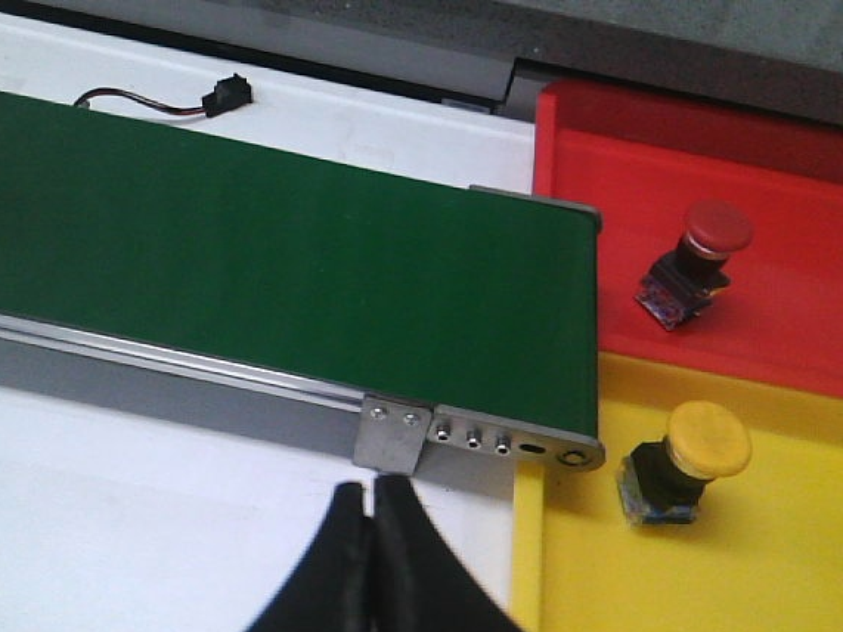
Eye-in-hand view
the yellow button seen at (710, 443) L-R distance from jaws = Right 15 cm.
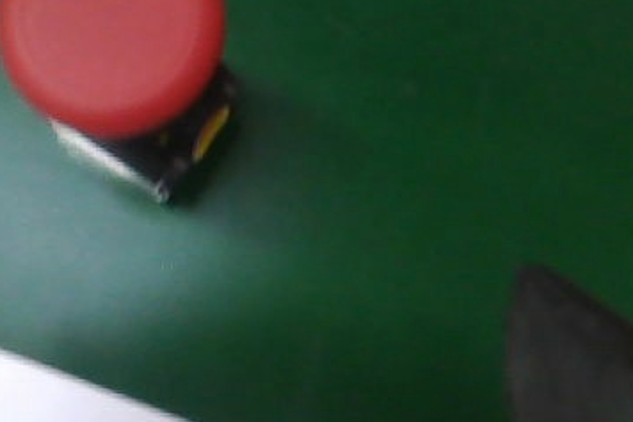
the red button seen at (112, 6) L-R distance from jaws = Left 2 cm.
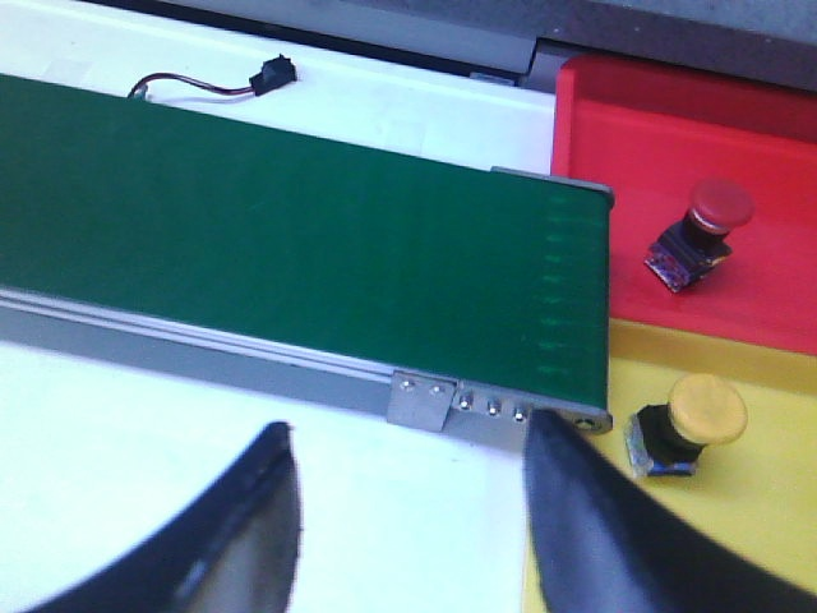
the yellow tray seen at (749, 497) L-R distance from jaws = Right 20 cm.
